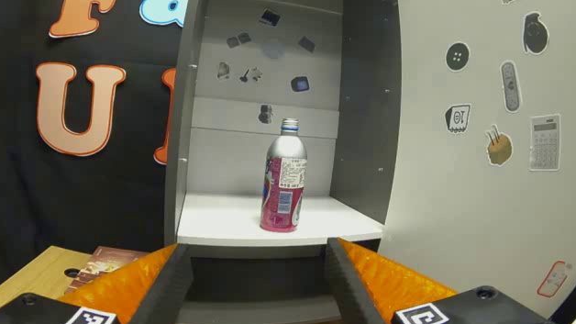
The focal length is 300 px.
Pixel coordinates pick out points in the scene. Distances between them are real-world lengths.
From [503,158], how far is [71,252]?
42.51 inches

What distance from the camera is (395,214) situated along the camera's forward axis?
1.492ft

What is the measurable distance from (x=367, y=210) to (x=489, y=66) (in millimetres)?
381

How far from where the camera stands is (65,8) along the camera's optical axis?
0.604 metres

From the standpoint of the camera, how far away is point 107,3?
25.53 inches

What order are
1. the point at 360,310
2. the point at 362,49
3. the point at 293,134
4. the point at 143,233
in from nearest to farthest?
the point at 360,310, the point at 293,134, the point at 362,49, the point at 143,233

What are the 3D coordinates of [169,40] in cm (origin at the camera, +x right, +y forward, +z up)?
(-34.7, 72.8, 39.5)

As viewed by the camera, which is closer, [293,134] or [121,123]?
[293,134]

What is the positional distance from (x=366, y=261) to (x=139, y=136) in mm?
781

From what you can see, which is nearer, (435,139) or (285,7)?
(435,139)

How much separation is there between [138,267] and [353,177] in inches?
21.90

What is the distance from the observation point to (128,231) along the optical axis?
794mm

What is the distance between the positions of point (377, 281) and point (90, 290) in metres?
0.120

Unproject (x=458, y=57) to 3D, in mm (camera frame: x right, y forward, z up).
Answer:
(235, 320, 145)

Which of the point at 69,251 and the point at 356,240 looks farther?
the point at 69,251

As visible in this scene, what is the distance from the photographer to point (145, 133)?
755 mm

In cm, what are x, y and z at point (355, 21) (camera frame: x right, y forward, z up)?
(17.7, 62.4, 38.1)

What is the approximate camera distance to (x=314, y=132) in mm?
712

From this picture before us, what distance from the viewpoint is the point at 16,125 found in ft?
2.069

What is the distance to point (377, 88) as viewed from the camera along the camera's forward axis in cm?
54.9

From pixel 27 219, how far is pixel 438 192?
1157 millimetres

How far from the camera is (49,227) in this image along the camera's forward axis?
0.726 meters

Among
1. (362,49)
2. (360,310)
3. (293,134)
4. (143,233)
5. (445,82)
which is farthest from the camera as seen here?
(143,233)
